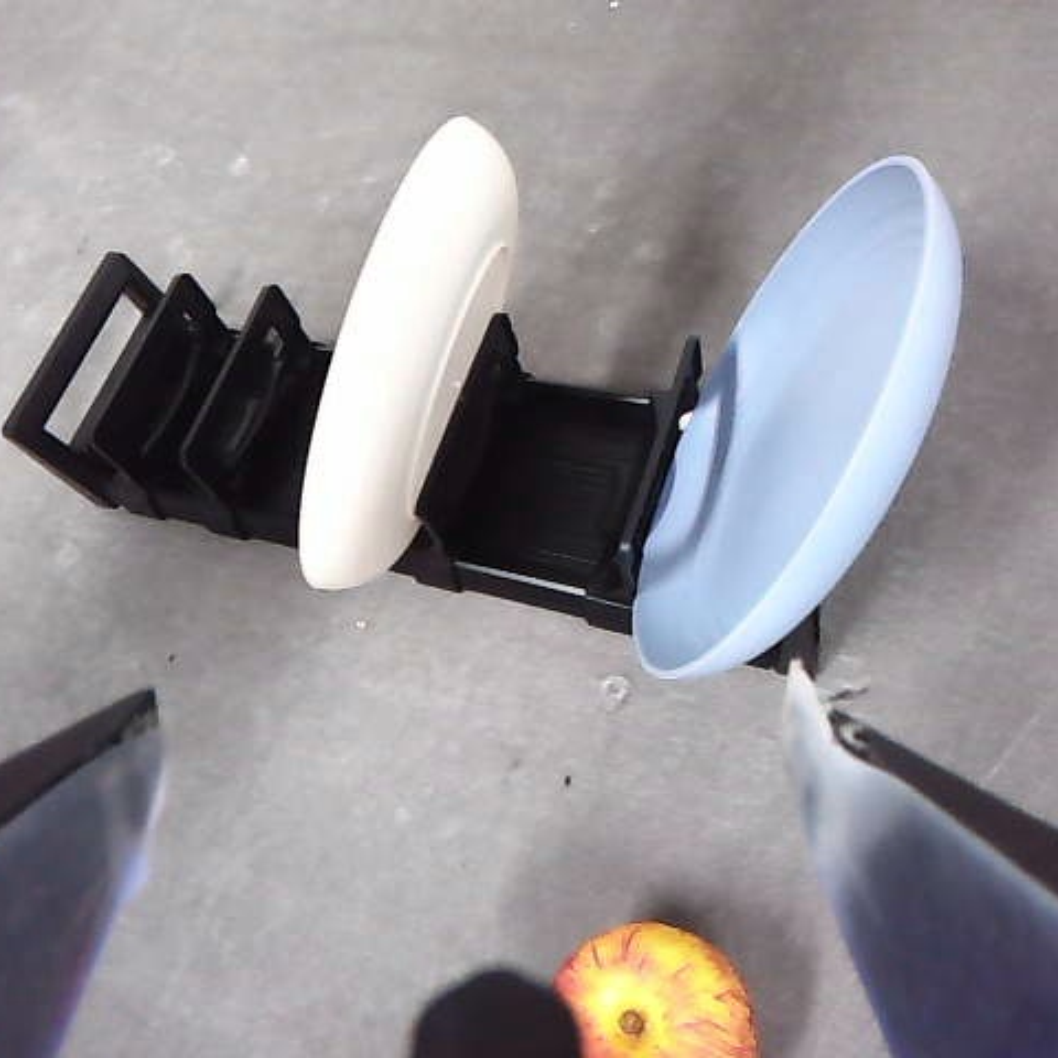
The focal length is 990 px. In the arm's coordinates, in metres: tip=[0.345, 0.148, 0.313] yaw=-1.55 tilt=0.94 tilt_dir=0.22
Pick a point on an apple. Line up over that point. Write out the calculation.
Apple: pixel (651, 995)
Where the gripper would land: (655, 962)
Error right in the picture ~ -0.002 m
Error up in the picture ~ -0.009 m
Picture right, in the arm's axes = (cos(yaw), sin(yaw)) = (cos(-1.55), sin(-1.55)) = (0.021, -1.000)
Picture up, in the arm's axes = (-sin(yaw), cos(yaw)) = (1.000, 0.021)
Move = error right * picture right + error up * picture up = -0.002 * (0.021, -1.000) + (-0.009) * (1.000, 0.021) = (-0.009, 0.002) m
Goal = tip + move = (0.345, 0.148) + (-0.009, 0.002) = (0.336, 0.150) m
Length of the move = sqrt((-0.009)**2 + 0.002**2) = 0.009 m
Lined up to begin with (within 0.02 m)? 0.009 < 0.02, so yes
